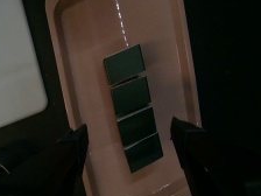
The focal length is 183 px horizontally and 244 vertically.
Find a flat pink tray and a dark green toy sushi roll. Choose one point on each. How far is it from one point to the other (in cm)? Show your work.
Flat pink tray: at (75, 43), depth ≈ 21.3 cm
Dark green toy sushi roll: at (132, 111), depth ≈ 20.0 cm
Gap in the image plane ≈ 8.9 cm
Depth gap = 21.3 − 20.0 = 1.3 cm
Straight-line distance = √(gap in the image plane² + depth gap²) = √(8.9² + 1.3²) = 9.0 cm
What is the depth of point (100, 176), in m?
0.228
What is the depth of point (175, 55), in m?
0.233
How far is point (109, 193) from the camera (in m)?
0.230
